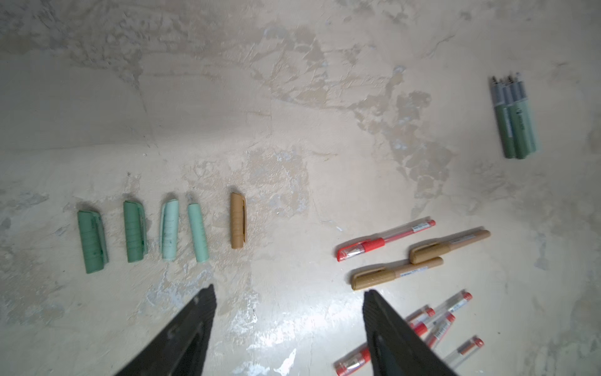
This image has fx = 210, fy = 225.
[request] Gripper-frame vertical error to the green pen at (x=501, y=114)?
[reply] Up 2.9 centimetres
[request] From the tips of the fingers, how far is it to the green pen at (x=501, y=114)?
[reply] 43.4 centimetres
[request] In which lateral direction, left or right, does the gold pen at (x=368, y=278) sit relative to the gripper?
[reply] Right
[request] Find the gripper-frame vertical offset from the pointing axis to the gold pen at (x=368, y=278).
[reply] Down 12.9 centimetres
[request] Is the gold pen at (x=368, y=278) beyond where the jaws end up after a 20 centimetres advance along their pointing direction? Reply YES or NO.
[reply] NO
